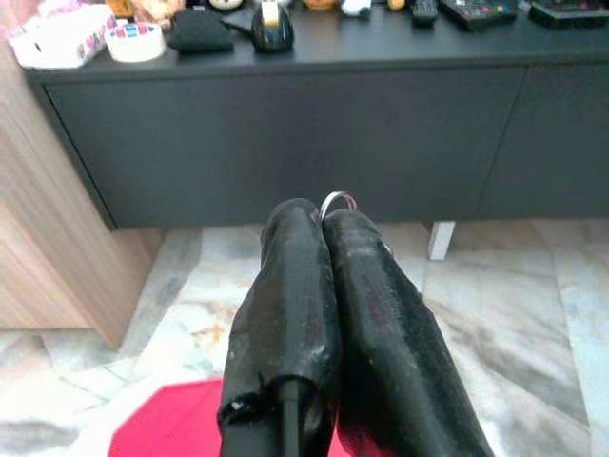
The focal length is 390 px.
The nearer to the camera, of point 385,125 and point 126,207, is point 385,125.
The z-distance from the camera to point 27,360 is 883 millimeters.
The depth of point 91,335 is 922 millimeters.
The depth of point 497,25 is 687 millimeters.
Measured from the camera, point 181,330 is 916 millimeters away.
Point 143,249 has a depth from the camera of 1004 millimeters.
